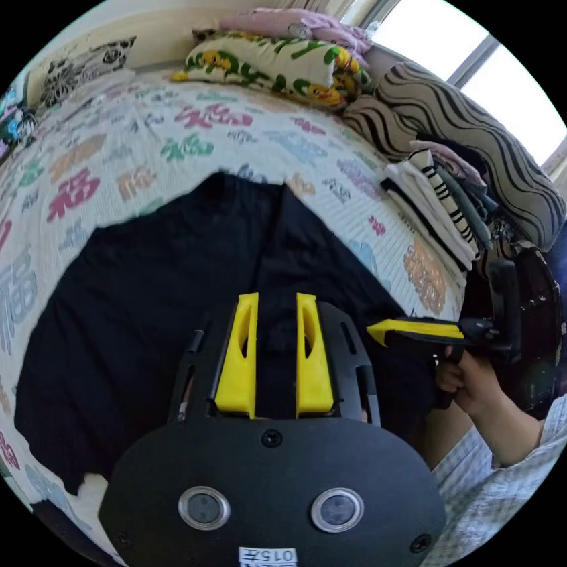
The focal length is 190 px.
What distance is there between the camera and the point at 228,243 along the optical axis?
0.253 meters

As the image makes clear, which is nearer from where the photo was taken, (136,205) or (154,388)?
(154,388)

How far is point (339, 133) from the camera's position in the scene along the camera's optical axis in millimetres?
624

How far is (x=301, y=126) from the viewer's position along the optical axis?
1.709 ft

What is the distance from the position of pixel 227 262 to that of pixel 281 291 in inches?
3.18

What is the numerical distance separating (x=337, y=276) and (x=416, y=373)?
0.795 ft

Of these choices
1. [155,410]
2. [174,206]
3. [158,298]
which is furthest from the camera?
[174,206]

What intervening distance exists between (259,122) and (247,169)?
27.6 cm

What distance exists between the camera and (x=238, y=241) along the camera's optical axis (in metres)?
0.258

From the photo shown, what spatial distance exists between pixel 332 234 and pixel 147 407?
358 millimetres

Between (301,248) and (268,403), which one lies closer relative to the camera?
(268,403)

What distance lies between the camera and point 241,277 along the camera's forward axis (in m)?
0.240

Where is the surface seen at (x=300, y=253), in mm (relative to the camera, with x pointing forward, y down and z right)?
(268, -44, 25)

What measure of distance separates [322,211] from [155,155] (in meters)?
0.366

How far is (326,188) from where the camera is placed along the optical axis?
0.384 metres

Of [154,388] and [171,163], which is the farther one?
[171,163]

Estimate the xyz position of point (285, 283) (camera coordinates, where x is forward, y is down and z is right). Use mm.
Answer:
(247, 0, 3)

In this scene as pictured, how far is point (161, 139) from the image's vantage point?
0.985 ft

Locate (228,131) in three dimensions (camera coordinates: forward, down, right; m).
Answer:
(0.372, -0.382, -0.132)

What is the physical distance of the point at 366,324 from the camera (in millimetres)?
266

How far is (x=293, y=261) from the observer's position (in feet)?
0.850

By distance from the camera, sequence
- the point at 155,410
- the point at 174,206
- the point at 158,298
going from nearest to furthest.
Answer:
the point at 155,410 < the point at 158,298 < the point at 174,206

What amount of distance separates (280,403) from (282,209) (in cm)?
28.1
